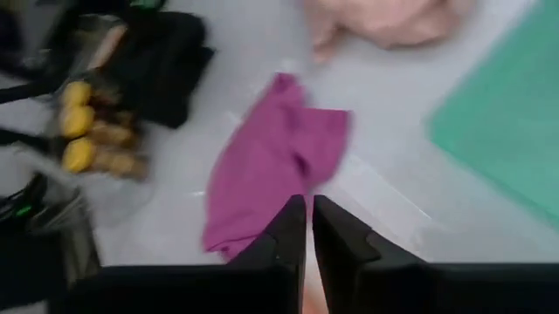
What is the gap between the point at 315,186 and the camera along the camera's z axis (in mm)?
318

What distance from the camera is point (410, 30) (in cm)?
28.1

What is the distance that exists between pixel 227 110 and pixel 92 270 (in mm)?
395

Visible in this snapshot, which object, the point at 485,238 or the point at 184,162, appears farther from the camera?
the point at 184,162

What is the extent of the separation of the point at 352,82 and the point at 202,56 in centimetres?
27.3

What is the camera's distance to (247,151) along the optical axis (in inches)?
13.74

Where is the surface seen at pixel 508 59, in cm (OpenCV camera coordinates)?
(20.0, -8.8, 25.0)

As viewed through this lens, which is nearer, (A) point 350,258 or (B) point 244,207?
(A) point 350,258

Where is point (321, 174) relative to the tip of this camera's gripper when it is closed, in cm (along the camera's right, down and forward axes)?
(3.1, -0.1, 20.1)

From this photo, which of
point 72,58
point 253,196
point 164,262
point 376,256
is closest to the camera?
point 376,256

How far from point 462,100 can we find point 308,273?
0.746 ft

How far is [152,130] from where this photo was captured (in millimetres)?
517

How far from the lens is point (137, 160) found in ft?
1.560

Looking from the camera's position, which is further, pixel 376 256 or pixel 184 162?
pixel 184 162

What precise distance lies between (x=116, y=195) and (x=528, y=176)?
1.955 ft

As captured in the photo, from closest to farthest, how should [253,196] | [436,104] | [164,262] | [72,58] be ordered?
1. [436,104]
2. [253,196]
3. [164,262]
4. [72,58]

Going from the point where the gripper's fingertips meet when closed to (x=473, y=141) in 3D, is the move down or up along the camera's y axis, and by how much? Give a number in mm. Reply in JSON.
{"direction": "up", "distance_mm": 34}

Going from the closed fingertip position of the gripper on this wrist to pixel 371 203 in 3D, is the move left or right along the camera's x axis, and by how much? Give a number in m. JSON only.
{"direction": "right", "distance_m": 0.077}

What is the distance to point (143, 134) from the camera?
0.528 m

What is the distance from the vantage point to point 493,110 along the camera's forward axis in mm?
246

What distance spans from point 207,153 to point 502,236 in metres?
0.359

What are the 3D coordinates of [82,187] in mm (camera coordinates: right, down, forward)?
(-435, 61, 608)

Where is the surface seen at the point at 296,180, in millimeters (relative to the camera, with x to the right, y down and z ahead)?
(14, 24, 309)

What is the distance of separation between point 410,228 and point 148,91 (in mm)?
403

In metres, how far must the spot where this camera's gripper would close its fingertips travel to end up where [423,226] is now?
0.190

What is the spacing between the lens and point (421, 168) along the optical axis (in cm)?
26.7

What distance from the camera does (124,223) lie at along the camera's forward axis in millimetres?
495
